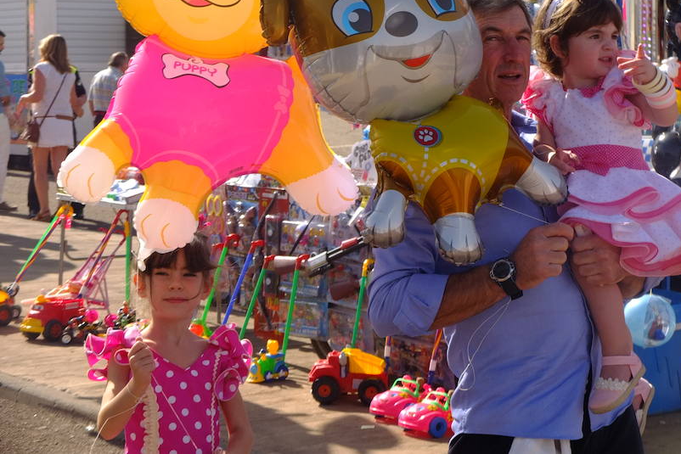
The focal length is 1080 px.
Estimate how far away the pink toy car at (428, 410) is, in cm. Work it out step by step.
Edge pixels: (397, 419), (451, 419)
Physical size ≈ 25.7 cm
Size in pixels = 451 - 397 = 54 px
Depth = focal length * physical size / size in pixels = 1080 * 25.7 / 54 = 514.0 cm
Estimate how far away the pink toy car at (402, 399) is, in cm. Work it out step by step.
Edge pixels: (376, 421), (421, 378)
Physical size ≈ 31.2 cm
Size in pixels = sqrt((421 - 376)^2 + (421 - 378)^2) = 62 px
Depth = focal length * physical size / size in pixels = 1080 * 31.2 / 62 = 543.5 cm
